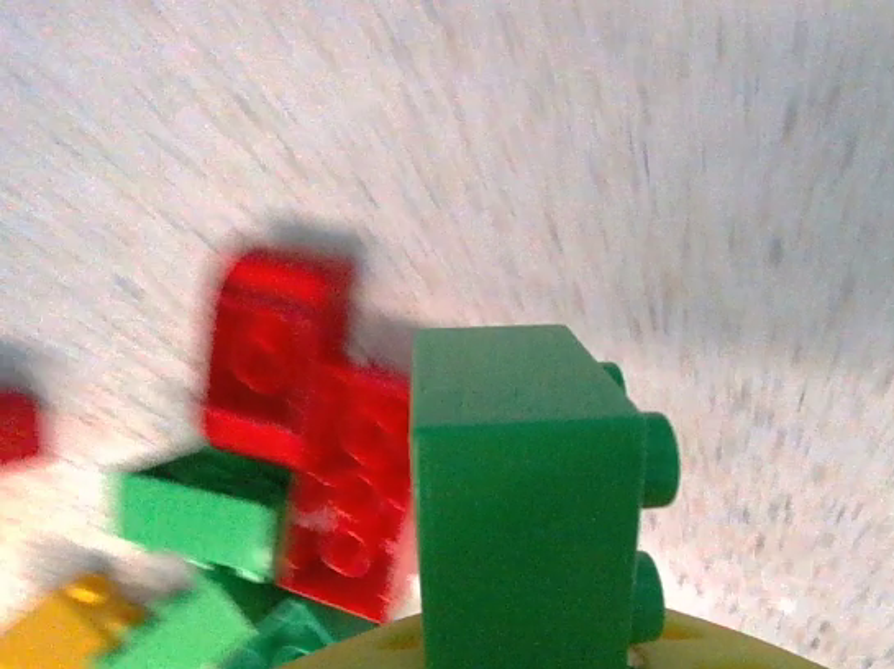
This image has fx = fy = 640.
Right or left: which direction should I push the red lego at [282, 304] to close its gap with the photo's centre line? right
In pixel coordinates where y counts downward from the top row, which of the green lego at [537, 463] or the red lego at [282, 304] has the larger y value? the green lego
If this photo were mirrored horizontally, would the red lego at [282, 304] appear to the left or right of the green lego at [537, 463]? right
